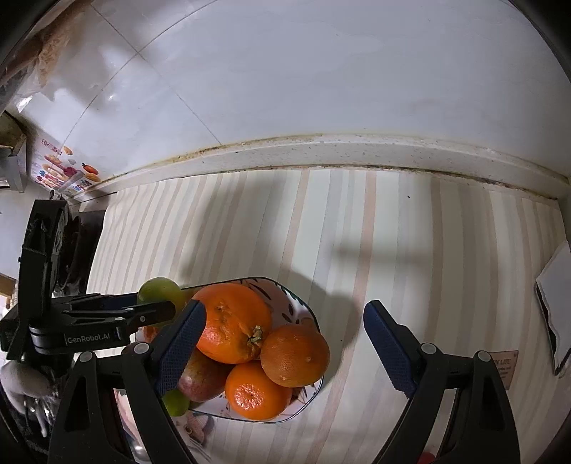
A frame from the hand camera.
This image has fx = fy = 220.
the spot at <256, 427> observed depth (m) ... 0.188
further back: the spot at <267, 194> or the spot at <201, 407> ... spot at <267, 194>
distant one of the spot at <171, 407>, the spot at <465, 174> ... spot at <465, 174>
